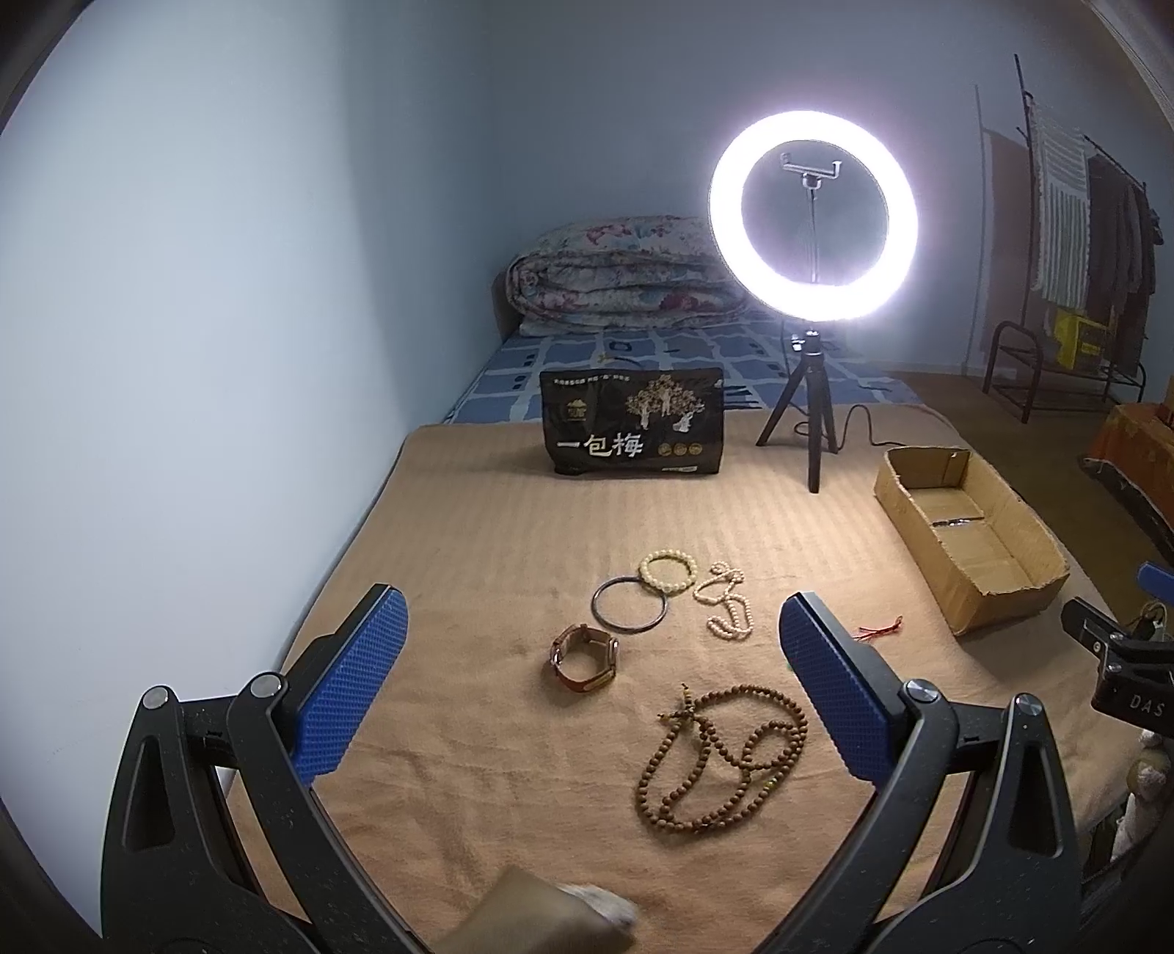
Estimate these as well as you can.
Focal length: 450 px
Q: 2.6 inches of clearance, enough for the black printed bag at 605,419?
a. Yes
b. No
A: b.
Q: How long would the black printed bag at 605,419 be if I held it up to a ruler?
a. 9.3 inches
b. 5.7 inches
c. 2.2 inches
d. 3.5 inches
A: a.
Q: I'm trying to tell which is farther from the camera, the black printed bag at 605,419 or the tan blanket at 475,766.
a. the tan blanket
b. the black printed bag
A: b.
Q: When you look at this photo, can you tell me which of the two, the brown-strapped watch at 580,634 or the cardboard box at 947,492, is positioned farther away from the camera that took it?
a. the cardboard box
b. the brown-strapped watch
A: a.
